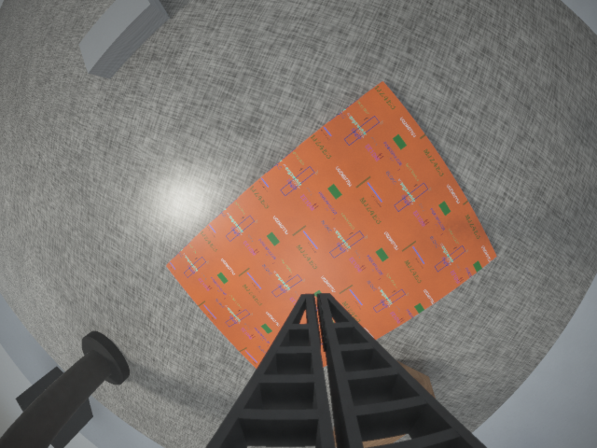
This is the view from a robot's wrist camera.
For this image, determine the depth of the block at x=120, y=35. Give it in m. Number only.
0.17

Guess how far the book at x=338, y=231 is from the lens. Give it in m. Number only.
0.20

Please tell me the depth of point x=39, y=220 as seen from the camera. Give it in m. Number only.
0.28

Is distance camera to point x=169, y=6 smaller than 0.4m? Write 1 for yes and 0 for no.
1

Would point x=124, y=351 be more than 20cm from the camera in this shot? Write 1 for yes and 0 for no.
1

